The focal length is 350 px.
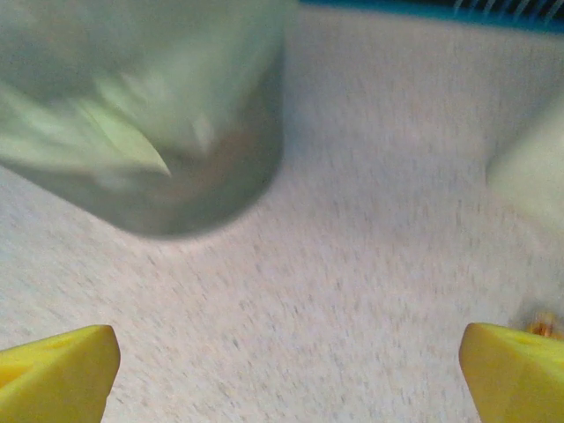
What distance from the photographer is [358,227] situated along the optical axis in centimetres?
32.6

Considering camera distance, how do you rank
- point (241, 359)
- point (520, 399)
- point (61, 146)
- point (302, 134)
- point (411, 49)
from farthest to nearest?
1. point (411, 49)
2. point (302, 134)
3. point (241, 359)
4. point (61, 146)
5. point (520, 399)

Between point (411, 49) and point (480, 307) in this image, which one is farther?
point (411, 49)

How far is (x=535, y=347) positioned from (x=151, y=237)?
1.012ft

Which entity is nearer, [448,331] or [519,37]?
[448,331]

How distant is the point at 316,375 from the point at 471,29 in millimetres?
429

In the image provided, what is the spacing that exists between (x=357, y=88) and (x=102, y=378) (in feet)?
1.230

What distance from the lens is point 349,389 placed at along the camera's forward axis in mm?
276

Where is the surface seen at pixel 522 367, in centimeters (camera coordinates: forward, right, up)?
(7.1, 5.0, -3.2)

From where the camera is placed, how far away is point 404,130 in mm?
363

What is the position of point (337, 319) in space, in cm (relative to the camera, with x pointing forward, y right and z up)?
(29.6, 4.7, -9.0)

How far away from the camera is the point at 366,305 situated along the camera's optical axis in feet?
0.984

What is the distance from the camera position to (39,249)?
33.2cm

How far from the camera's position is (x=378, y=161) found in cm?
35.1

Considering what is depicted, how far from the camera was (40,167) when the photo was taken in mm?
173

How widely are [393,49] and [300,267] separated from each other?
0.934ft

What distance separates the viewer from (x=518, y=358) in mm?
72
